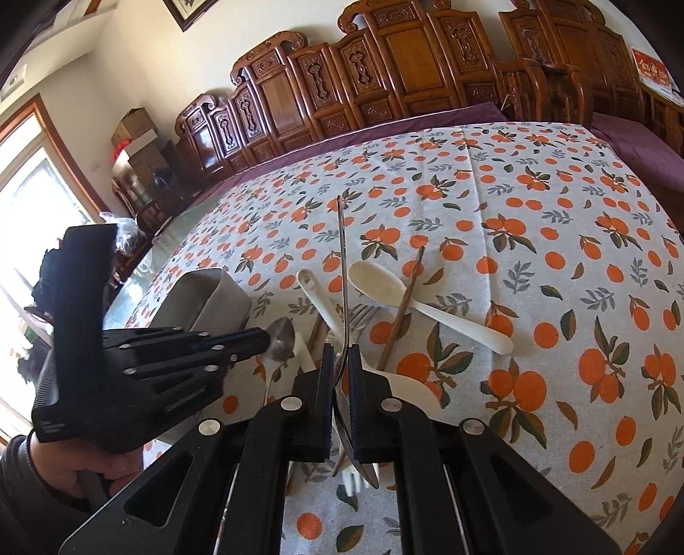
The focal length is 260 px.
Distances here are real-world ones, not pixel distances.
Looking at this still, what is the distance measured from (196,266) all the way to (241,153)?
127.0 centimetres

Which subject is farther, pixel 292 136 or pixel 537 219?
pixel 292 136

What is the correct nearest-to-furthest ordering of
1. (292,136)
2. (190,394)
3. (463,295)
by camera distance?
(190,394) < (463,295) < (292,136)

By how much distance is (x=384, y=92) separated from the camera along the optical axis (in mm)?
916

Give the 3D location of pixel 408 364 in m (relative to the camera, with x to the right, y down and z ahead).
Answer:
(0.049, 0.056, 0.182)

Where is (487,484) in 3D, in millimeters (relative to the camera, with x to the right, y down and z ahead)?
(36, 47, 43)

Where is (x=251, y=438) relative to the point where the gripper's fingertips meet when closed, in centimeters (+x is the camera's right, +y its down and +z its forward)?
(-2.6, 0.5, -6.8)

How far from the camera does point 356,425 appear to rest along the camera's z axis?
2.87 inches

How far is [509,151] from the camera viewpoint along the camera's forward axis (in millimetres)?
309

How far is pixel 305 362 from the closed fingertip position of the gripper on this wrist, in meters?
0.096

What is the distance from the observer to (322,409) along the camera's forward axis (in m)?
0.080

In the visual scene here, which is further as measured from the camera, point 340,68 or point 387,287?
point 340,68

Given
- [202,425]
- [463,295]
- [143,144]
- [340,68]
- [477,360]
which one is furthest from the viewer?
[143,144]

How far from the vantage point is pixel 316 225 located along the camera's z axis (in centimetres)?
36.3

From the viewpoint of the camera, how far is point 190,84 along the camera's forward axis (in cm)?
115.2

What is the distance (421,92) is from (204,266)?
107.7 centimetres

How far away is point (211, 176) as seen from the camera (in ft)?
5.333

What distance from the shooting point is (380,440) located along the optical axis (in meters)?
0.067

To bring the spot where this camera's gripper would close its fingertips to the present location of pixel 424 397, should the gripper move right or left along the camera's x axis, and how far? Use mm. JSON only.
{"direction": "right", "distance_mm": 49}

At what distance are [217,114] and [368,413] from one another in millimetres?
1838

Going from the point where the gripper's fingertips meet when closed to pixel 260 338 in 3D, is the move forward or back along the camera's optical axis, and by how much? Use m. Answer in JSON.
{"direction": "forward", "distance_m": 0.063}

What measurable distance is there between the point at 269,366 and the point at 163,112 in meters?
2.256

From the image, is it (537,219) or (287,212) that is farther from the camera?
(287,212)

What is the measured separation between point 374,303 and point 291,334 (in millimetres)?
78

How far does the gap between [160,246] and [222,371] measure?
0.865m

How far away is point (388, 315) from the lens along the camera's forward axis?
217mm

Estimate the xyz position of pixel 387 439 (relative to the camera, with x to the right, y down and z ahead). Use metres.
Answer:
(0.014, 0.045, 0.067)
